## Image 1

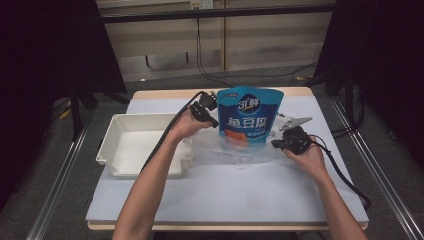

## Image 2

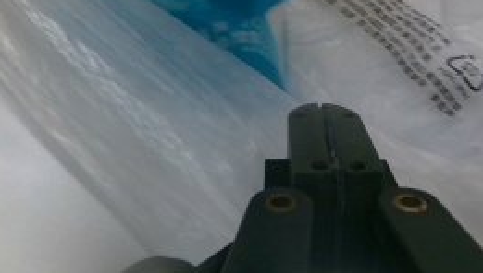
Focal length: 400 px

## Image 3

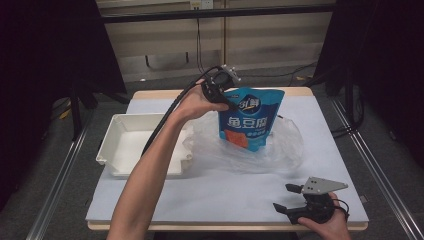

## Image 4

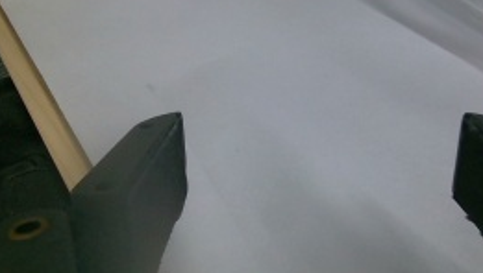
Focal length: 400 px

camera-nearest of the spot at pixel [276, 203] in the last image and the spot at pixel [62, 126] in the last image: The spot at pixel [276, 203] in the last image.
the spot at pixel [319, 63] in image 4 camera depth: 177 millimetres.
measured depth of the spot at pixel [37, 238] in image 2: 133 millimetres.
